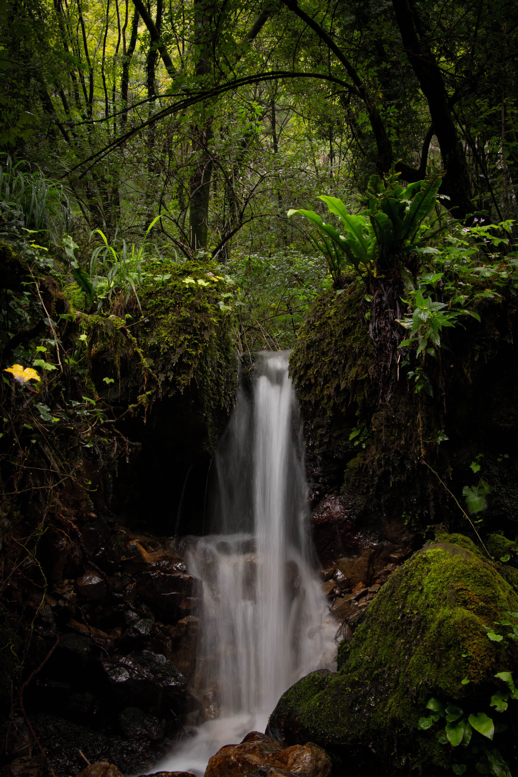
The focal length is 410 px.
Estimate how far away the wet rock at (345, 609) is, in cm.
337.1
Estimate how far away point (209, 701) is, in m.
3.332
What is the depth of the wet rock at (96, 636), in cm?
305.3
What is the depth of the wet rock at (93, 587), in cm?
323.6
